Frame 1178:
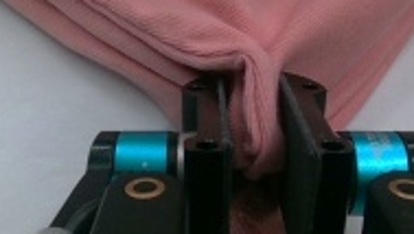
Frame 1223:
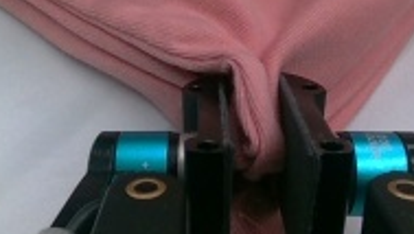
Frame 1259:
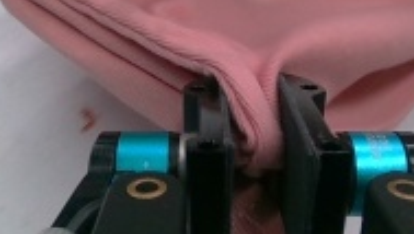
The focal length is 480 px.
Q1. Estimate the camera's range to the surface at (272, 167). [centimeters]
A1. 9.8 centimetres

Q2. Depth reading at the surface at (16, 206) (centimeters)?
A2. 16.2 centimetres

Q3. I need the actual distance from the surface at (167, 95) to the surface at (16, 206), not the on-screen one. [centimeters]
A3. 8.0 centimetres

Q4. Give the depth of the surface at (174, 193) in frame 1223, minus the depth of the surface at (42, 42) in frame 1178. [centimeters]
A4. -6.2 centimetres

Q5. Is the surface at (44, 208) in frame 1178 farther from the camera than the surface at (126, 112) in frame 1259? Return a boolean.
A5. False

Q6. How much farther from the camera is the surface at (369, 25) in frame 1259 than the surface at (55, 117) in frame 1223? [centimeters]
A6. 7.0 centimetres

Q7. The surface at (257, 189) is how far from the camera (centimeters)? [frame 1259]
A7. 10.3 centimetres

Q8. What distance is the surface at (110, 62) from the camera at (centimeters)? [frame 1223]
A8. 11.2 centimetres

